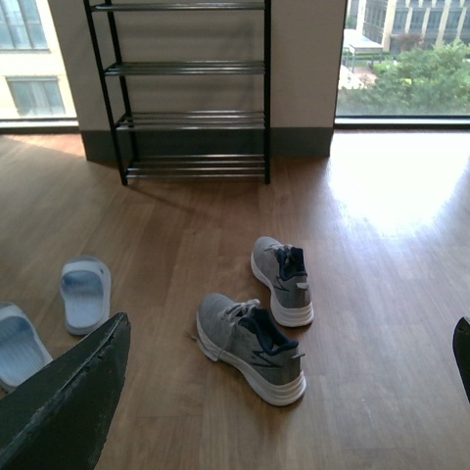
### Which arrow key, right or left, moves a cursor on this image from the grey knit white-soled sneaker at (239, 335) toward the slipper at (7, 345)?
left

### Looking from the camera, should the label 'the grey knit white-soled sneaker is on the right of the slipper' be rejected?
no

